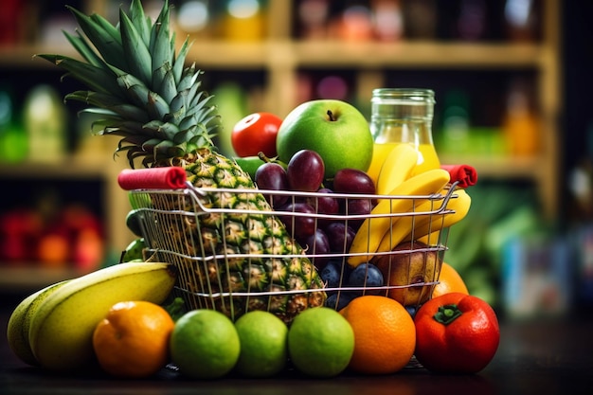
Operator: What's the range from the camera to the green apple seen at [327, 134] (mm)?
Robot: About 1207 millimetres.
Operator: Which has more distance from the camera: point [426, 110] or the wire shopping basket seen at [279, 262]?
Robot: Point [426, 110].
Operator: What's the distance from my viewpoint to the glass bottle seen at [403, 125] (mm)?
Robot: About 1267 millimetres.
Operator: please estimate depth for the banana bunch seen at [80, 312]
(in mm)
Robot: About 1035 millimetres.
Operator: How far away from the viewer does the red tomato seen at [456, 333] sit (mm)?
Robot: About 1049 millimetres.
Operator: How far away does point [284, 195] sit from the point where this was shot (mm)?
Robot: About 1106 millimetres.
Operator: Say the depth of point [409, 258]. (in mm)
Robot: About 1116 millimetres.
